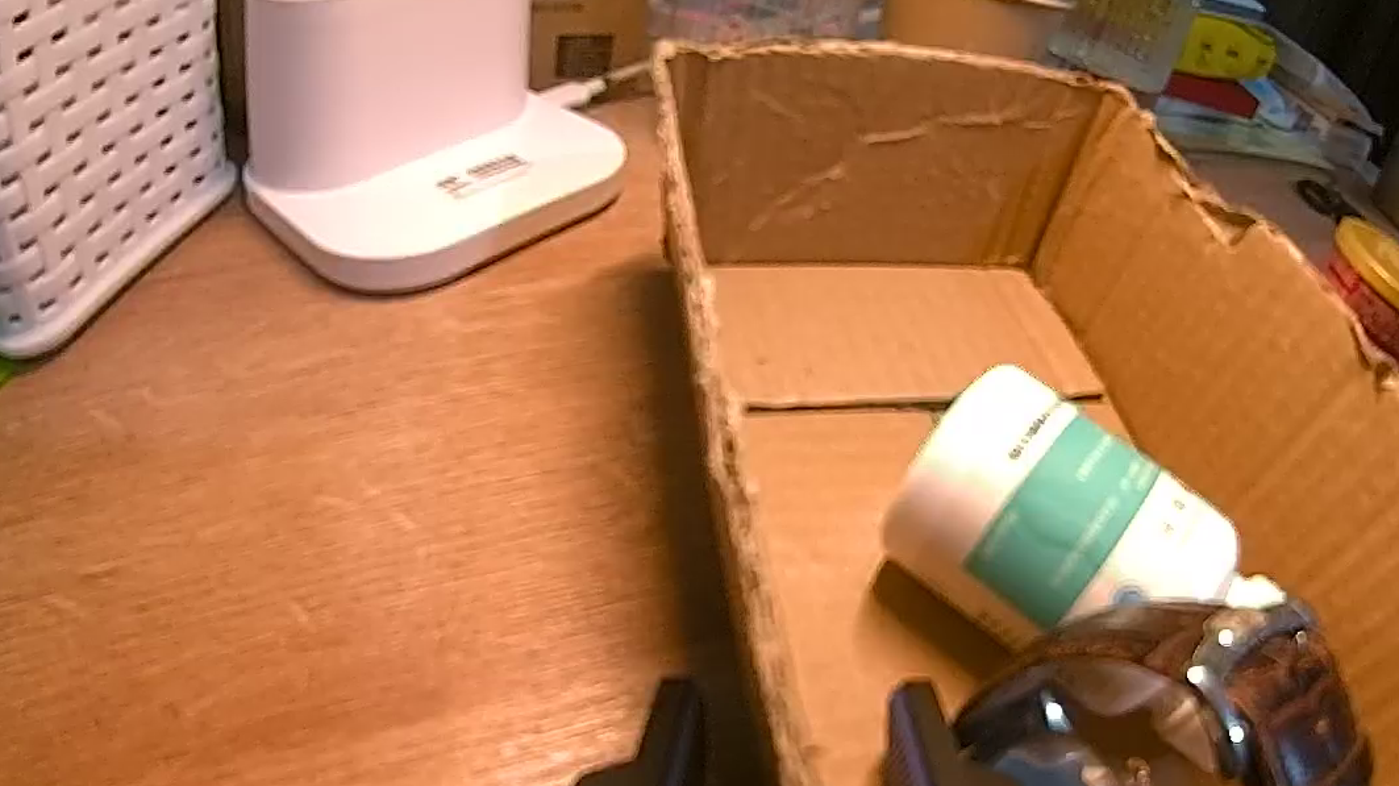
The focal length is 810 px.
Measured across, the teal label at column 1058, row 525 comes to 0.019 m.
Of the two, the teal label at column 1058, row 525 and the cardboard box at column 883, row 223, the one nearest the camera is the teal label.
